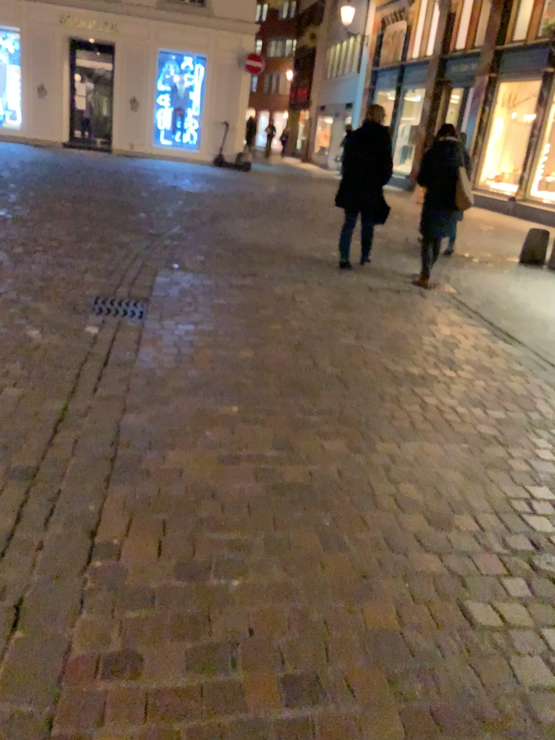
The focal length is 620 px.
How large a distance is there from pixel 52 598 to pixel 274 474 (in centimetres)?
100

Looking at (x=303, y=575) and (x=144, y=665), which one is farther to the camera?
(x=303, y=575)

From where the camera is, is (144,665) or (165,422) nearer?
(144,665)

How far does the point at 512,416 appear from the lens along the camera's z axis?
3340 millimetres

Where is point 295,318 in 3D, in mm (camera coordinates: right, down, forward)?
(134, -321, 4516)

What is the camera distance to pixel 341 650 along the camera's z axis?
5.47ft

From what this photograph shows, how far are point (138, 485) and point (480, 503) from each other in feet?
4.40

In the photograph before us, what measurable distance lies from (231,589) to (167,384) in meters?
1.54

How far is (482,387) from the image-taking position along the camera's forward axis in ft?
12.1

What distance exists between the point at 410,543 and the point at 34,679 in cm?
125

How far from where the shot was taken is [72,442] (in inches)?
102

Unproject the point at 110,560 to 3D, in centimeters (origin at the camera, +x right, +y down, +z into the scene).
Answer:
(-52, 62, 193)

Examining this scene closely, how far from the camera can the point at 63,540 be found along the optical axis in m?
2.00

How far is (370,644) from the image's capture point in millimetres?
1696

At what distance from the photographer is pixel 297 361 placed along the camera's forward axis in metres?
3.71

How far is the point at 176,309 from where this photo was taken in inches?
175

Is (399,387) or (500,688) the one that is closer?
(500,688)

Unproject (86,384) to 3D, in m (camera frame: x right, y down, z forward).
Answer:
(-0.96, 0.11, 3.12)

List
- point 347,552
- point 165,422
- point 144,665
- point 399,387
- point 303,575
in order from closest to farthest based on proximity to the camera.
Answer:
point 144,665 → point 303,575 → point 347,552 → point 165,422 → point 399,387

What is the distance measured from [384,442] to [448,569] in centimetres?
87

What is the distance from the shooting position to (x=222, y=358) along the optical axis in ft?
11.9

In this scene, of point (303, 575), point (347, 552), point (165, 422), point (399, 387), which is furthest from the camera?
point (399, 387)

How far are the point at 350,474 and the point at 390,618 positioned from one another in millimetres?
813
